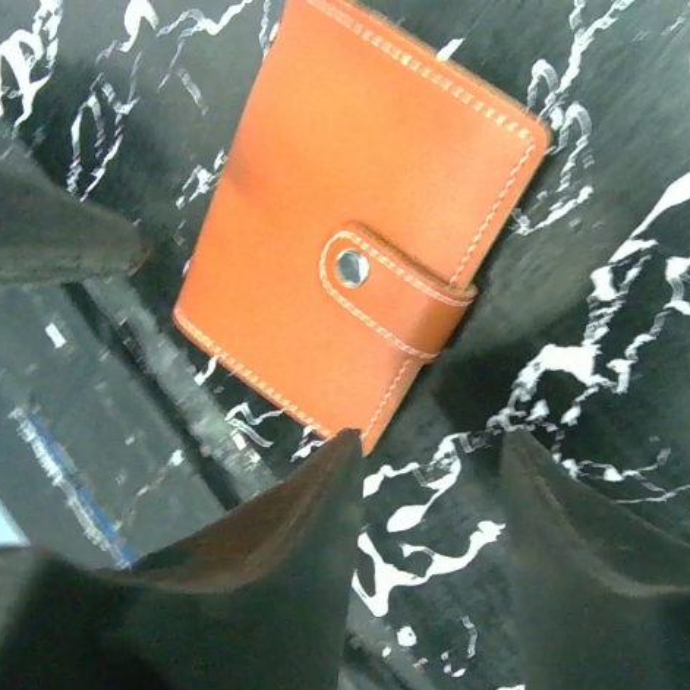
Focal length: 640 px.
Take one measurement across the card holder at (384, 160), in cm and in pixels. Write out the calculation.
Real span ≈ 10.5 cm
Opposite edges: (263, 393), (430, 48)
Span in pixels = √((430 − 263)² + (393 − 48)²) = 383 px
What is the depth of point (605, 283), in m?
0.152
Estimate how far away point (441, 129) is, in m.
0.145
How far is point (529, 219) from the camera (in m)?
0.157
